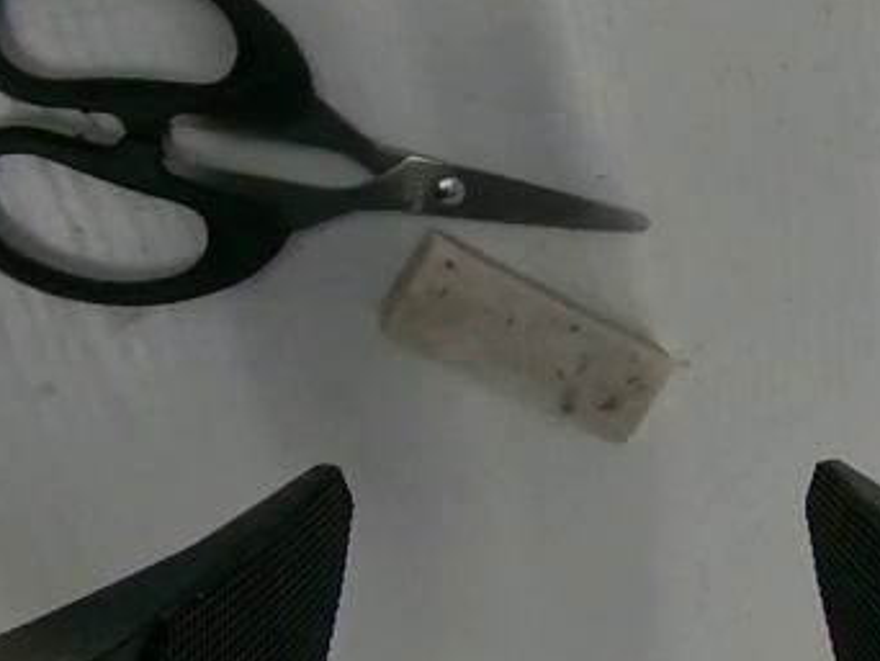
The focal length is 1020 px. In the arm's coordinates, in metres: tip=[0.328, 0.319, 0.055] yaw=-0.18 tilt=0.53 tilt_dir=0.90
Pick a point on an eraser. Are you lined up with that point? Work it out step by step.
Eraser: at (526, 335)
Going straight down, the gripper lands at: (517, 343)
Error right in the picture ≈ 0.002 m
Error up in the picture ≈ 0.001 m
Picture right, in the arm's axes = (cos(yaw), sin(yaw)) = (cos(-0.18), sin(-0.18)) = (0.984, -0.179)
Picture up, in the arm's axes = (-sin(yaw), cos(yaw)) = (0.179, 0.984)
Move = error right * picture right + error up * picture up = 0.002 * (0.984, -0.179) + 0.001 * (0.179, 0.984) = (0.002, 0.001) m
Target = tip + move = (0.328, 0.319) + (0.002, 0.001) = (0.330, 0.320) m
Distance to move = sqrt(0.002^2 + 0.001^2) = 0.002 m
Lined up (within 0.02 m)? 0.002 < 0.02, so yes
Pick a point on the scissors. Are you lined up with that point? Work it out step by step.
Scissors: at (261, 140)
Going straight down, the gripper lands at: (517, 343)
Error right in the picture ≈ -0.041 m
Error up in the picture ≈ 0.039 m
Picture right, in the arm's axes = (cos(yaw), sin(yaw)) = (cos(-0.18), sin(-0.18)) = (0.984, -0.179)
Picture up, in the arm's axes = (-sin(yaw), cos(yaw)) = (0.179, 0.984)
Move = error right * picture right + error up * picture up = -0.041 * (0.984, -0.179) + 0.039 * (0.179, 0.984) = (-0.033, 0.046) m
Target = tip + move = (0.328, 0.319) + (-0.033, 0.046) = (0.295, 0.365) m
Distance to move = sqrt((-0.033)^2 + 0.046^2) = 0.057 m
Lined up (within 0.02 m)? 0.057 >= 0.02, so no
